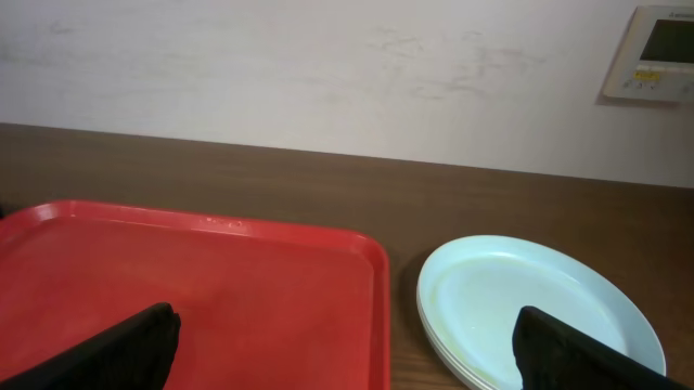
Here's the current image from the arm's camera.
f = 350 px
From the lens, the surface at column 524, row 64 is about 53 centimetres away.
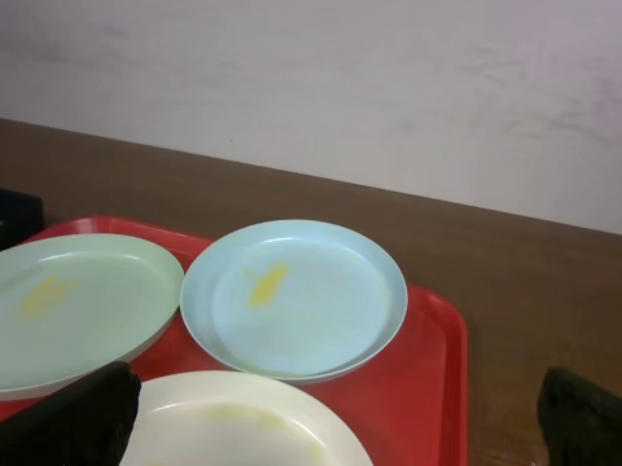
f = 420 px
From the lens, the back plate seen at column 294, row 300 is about 37 centimetres away.
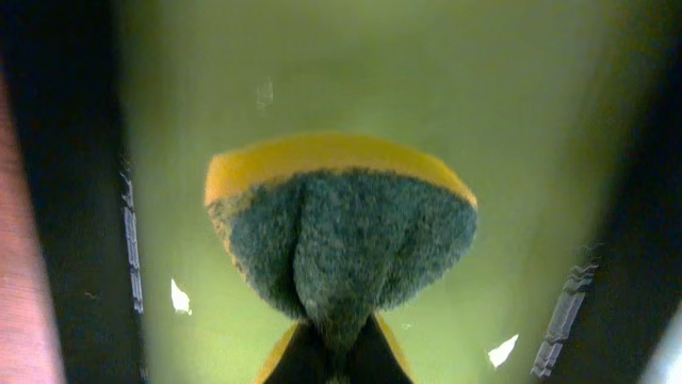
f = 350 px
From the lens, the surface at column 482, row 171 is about 13 centimetres away.
